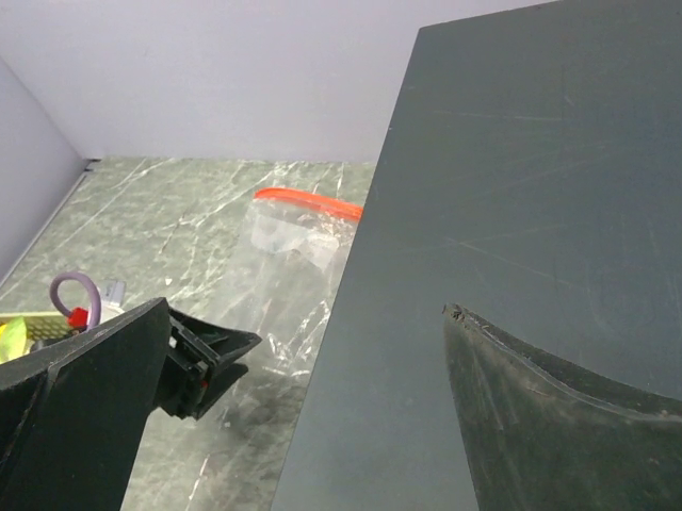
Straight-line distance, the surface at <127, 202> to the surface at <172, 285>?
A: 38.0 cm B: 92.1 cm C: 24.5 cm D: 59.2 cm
C

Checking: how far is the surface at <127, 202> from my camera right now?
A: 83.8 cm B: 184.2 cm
A

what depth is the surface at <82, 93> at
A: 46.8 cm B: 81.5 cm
B

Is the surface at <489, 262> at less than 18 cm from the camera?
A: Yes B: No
B

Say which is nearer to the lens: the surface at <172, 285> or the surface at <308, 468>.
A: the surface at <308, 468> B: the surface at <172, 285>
A

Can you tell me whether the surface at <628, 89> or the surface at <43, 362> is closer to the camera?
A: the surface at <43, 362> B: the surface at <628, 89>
A

